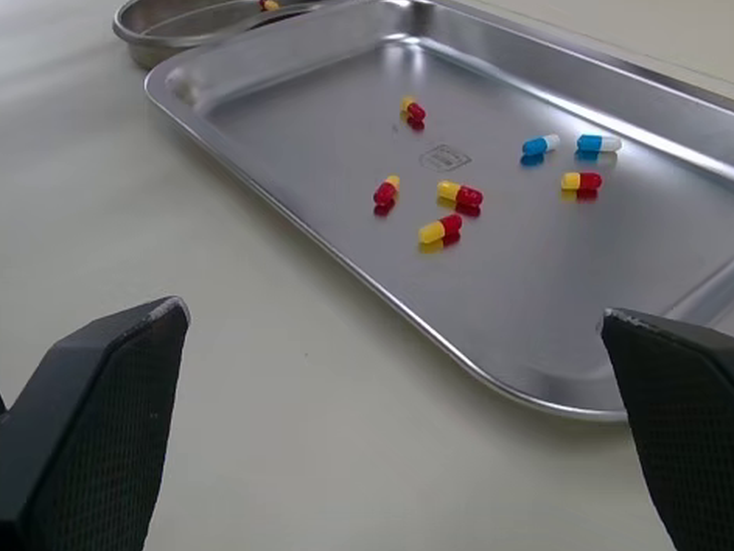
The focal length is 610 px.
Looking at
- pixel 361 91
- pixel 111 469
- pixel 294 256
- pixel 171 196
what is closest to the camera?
pixel 111 469

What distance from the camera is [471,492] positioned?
171 mm

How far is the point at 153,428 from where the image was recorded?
8.3 centimetres

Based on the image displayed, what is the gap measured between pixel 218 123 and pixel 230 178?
0.05m

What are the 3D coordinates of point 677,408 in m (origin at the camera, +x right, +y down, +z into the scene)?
(0.041, 0.018, 0.082)

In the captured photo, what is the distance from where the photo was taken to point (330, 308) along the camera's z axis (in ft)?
0.74

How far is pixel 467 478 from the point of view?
0.17 m

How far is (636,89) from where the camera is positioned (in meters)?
0.30

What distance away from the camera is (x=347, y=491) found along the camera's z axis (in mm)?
173

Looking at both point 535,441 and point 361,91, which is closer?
point 535,441

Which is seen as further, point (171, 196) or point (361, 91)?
point (361, 91)

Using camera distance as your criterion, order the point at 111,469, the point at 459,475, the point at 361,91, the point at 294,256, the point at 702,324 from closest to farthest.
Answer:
the point at 111,469 → the point at 459,475 → the point at 702,324 → the point at 294,256 → the point at 361,91

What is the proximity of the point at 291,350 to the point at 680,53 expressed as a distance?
0.31 metres

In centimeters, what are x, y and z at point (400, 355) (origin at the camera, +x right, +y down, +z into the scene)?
(1.1, 2.7, 20.9)

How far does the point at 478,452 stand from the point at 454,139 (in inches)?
7.01

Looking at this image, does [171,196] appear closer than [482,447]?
No

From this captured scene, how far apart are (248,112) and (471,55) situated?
14.2cm

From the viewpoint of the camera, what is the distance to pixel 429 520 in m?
0.17

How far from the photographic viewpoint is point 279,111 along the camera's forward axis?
1.110 ft

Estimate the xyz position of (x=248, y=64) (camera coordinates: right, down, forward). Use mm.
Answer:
(-70, -123, 353)

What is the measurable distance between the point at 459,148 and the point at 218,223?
12.4cm

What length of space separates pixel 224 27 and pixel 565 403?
14.99 inches

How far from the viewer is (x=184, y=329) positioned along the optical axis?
99 mm
